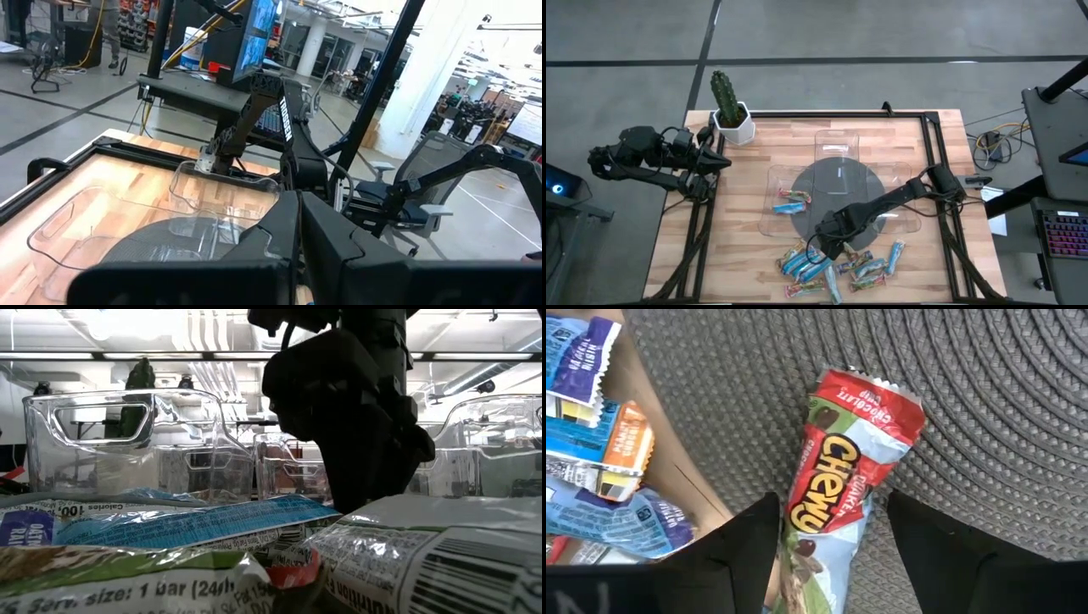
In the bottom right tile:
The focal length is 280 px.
**Question:** In the camera on the hand, the red-and-white wrapped granola bar at (x=842, y=470) is how much up or down from the gripper center line? Roughly is fine. Spell it out.
**Answer:** Up two centimetres.

**Question:** Tell me how far into the scene the red-and-white wrapped granola bar at (x=842, y=470) sits, measured from the camera. Roughly is fine. Spell it out.
**Answer:** Eight centimetres.

